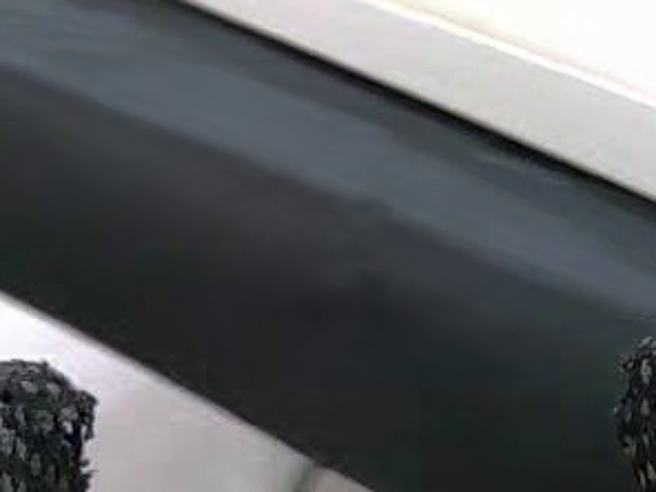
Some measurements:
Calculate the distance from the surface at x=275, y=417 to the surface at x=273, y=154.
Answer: The actual distance between the surface at x=275, y=417 and the surface at x=273, y=154 is close to 0.101 m.
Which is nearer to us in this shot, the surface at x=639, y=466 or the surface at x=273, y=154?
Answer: For the surface at x=639, y=466 versus the surface at x=273, y=154, closer to the camera is the surface at x=639, y=466.
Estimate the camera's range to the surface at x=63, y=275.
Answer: The z-distance from the camera to the surface at x=63, y=275 is 0.380 m.
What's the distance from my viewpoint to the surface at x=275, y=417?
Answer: The camera is separated from the surface at x=275, y=417 by 0.331 m.
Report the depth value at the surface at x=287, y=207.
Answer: The surface at x=287, y=207 sits 0.331 m from the camera.
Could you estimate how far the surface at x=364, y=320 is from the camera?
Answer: The camera is separated from the surface at x=364, y=320 by 0.308 m.
